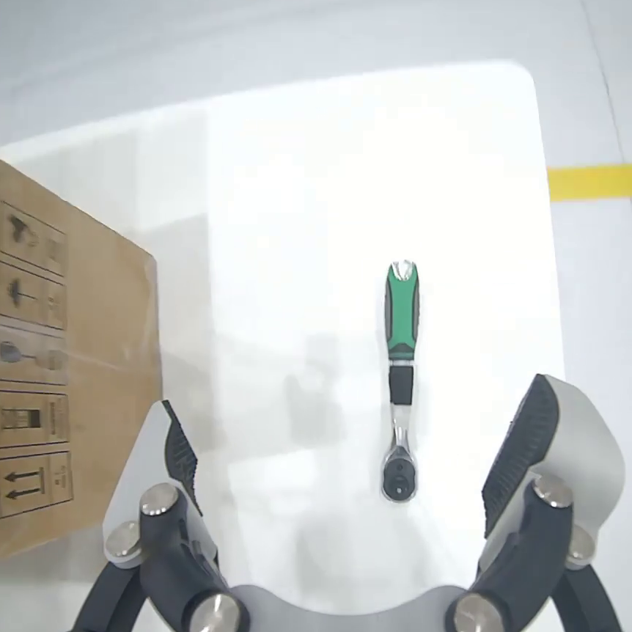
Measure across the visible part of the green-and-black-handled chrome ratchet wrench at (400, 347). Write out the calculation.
True size ~ 19.8 cm
Endpoints: (399, 501), (402, 261)
Size in pixels = sqrt((402 - 399)**2 + (501 - 261)**2) = 240 px
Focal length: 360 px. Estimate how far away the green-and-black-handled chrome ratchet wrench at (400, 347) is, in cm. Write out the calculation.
Distance = focal length * true size / size in pixels = 360 * 19.8 / 240 = 29.7 cm
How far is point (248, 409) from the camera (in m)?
0.323
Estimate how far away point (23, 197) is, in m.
0.201
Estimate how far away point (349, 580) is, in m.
0.300
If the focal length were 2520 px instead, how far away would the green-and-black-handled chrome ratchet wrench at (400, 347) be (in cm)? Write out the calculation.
Distance = focal length * true size / size in pixels = 2520 * 19.8 / 240 = 207.9 cm
